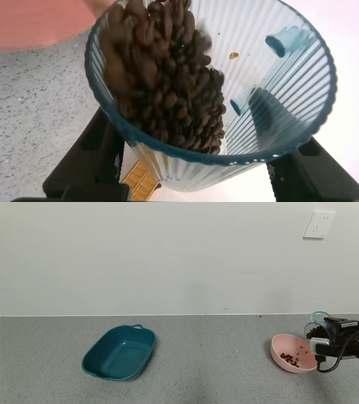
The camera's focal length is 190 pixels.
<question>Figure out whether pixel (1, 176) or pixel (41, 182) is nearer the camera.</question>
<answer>pixel (1, 176)</answer>
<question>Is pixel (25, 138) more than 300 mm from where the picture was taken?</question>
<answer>nope</answer>
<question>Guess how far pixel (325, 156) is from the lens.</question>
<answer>81 mm</answer>
